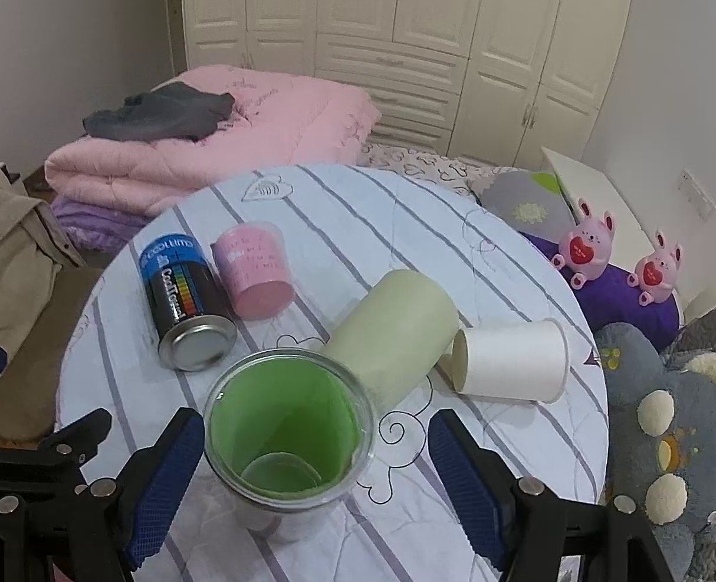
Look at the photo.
From this vantage point, how far off is the point at [7, 350]?
1. 156.9cm 2. 88.4cm 3. 49.8cm
3
For this image, determine the depth of the shiny metal can at [185, 303].
1. 9.0cm 2. 39.4cm 3. 24.1cm 4. 14.8cm
3
which of the matt paper cup at [512, 362] and the worktop at [439, 554] does the camera see from farther away
1. the worktop 2. the matt paper cup
2
i need the depth for the striped cushion at [380, 578]
1. 18.2cm 2. 36.2cm
1
The point at [567, 104] is how far from the camera?
1. 155.4cm 2. 275.9cm 3. 490.0cm 4. 870.2cm
1
Depth estimate for the point at [585, 117], please.
1. 156.8cm 2. 244.8cm
1
What's nearer the camera in this picture, the point at [618, 352] or the point at [532, 506]?
1. the point at [618, 352] 2. the point at [532, 506]
2
